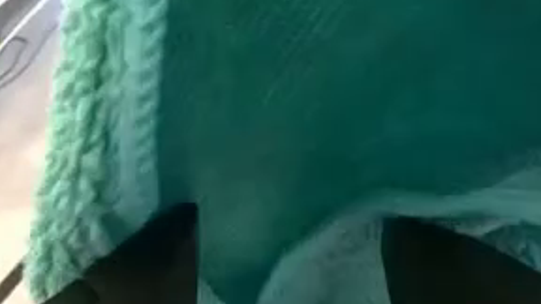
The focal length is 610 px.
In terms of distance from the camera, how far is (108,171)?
3.43 inches

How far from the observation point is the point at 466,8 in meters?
0.101

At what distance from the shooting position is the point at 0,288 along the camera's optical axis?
1925 mm

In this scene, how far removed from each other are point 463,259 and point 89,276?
1.94 inches

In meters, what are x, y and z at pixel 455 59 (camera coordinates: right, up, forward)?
(0.032, 0.016, 0.106)

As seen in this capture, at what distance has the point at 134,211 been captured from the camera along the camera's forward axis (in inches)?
3.60

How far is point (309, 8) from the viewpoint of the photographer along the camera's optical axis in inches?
3.91

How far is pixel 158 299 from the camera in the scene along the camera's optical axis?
3.08 inches

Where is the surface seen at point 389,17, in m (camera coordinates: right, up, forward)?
(0.020, 0.023, 0.103)

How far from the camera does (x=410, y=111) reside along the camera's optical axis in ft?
0.370

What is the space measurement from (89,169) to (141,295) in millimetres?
23

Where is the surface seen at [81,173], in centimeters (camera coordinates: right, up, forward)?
(-2.8, -0.3, 8.7)

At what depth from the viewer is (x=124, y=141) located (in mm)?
86

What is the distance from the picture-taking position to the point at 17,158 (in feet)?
7.733
